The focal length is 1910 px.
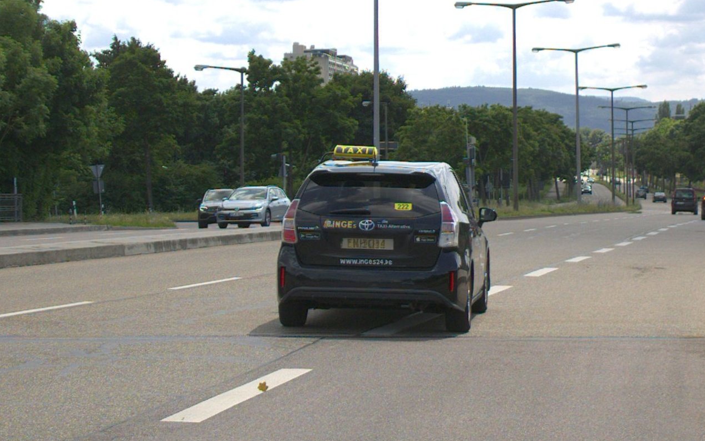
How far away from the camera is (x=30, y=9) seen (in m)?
69.9

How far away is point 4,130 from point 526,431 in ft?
185

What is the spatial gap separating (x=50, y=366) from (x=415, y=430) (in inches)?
151

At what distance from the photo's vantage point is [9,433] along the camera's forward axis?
35.5ft

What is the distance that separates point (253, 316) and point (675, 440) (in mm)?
8542

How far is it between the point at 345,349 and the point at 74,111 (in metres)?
57.2

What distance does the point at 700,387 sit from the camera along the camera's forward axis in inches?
531

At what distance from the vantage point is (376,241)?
16332mm

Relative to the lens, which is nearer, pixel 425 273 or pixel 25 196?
pixel 425 273

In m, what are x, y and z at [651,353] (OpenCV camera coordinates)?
(2.47, 1.09, 15.85)

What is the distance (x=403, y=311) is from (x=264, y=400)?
15.1ft

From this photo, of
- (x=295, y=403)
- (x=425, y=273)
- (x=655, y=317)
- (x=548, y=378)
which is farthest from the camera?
(x=655, y=317)

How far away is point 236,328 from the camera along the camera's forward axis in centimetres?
1729

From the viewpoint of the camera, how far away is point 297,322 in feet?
55.1

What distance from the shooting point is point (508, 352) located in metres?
15.8

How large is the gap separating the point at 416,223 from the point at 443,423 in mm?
4858

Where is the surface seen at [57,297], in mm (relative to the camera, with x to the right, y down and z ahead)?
(-3308, 854, 21344)

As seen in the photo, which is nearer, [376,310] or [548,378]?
[548,378]

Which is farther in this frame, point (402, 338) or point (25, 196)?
point (25, 196)

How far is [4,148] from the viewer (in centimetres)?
7147

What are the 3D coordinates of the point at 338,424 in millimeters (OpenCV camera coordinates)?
(-87, 1212, 11482)

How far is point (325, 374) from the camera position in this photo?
1412 cm

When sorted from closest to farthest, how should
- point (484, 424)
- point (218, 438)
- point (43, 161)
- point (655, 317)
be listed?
point (218, 438) < point (484, 424) < point (655, 317) < point (43, 161)
